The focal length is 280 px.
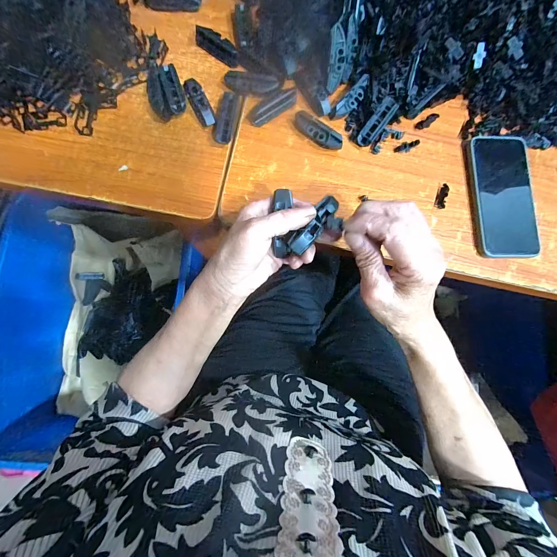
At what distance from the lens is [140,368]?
0.994ft

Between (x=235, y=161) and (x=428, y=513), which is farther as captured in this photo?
(x=235, y=161)

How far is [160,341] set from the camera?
0.990 feet

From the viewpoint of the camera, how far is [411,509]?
20.8 centimetres

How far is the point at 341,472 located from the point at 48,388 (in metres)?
0.873

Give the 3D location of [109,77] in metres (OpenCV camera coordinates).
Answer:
(-0.228, -0.271, 0.380)

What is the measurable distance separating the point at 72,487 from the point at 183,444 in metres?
0.078

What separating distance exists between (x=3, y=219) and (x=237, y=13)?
69.3 cm

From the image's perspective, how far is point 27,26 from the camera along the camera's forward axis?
1.158 feet

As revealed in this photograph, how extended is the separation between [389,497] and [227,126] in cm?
41.7

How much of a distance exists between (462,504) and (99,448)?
34.7 cm

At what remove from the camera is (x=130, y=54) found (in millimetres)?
384

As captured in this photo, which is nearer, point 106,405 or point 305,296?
point 106,405

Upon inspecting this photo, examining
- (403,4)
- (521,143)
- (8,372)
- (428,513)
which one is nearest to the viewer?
(428,513)

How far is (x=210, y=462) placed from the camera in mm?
220

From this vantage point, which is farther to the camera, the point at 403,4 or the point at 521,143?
the point at 521,143

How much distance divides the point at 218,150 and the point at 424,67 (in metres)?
0.286

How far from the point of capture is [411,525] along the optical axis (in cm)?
19.9

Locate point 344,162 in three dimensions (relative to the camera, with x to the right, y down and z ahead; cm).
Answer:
(8.8, -15.4, 37.3)

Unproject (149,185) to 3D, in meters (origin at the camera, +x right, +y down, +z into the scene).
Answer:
(-0.164, -0.117, 0.357)

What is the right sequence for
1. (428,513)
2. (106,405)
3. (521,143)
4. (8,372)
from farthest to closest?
(8,372), (521,143), (106,405), (428,513)

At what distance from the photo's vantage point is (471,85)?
1.265ft

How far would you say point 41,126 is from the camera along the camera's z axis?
36.8cm
